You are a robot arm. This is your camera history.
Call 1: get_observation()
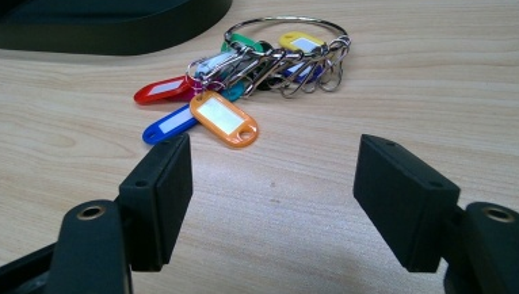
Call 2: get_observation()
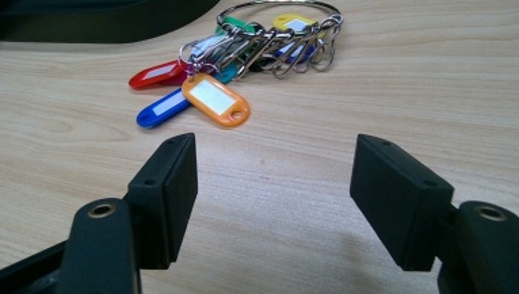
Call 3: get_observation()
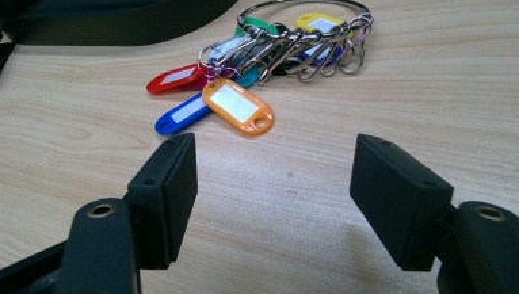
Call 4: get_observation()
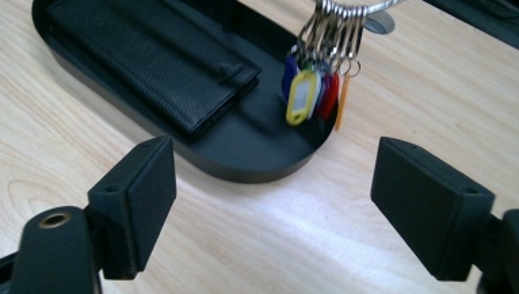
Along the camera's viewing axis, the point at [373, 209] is twenty-five centimetres out.
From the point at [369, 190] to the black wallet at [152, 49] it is twenty-three centimetres.
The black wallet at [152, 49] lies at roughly twenty-six centimetres from the camera.
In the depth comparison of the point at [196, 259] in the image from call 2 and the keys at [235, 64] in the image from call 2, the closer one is the point at [196, 259] in the image from call 2.
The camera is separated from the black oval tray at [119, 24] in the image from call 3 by twenty-three centimetres.
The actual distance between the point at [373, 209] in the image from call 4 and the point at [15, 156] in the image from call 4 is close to twenty-nine centimetres.
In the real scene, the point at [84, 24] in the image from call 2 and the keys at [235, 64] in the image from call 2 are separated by fifteen centimetres, point to point.
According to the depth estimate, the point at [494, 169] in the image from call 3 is twelve centimetres from the camera.
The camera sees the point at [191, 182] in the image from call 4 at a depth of twenty-three centimetres.
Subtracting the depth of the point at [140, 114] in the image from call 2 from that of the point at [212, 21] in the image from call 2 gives six centimetres.
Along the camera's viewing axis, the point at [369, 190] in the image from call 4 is twenty-six centimetres out.
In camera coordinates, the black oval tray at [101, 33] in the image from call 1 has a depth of twenty-three centimetres.
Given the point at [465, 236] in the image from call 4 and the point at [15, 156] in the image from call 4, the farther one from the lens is the point at [15, 156] in the image from call 4.
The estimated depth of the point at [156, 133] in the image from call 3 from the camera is seventeen centimetres.
